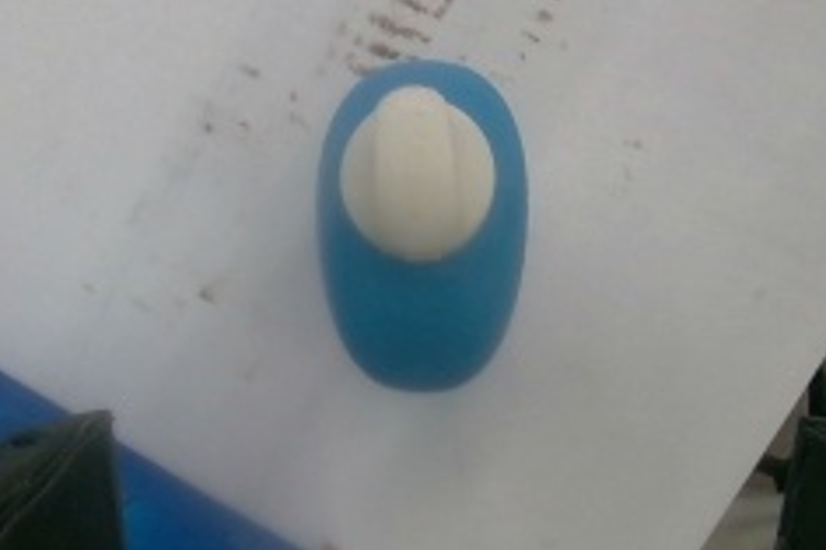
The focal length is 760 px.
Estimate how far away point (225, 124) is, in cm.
34.8
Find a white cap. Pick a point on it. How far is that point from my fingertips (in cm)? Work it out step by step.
Where the fingertips would meet: at (436, 443), depth ≈ 11.4 cm
White cap: at (418, 155), depth ≈ 15.5 cm
Ahead = object depth - fingertip depth = 15.5 - 11.4 = 4.1 cm
Right of the fingertips ≈ 0.0 cm
Down from the fingertips ≈ -5.6 cm
Total distance = sqrt(ahead^2 + right^2 + down^2) = sqrt(4.1^2 + 0.0^2 + (-5.6)^2) = 6.9 cm
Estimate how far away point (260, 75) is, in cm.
34.5
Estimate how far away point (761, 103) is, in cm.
32.6
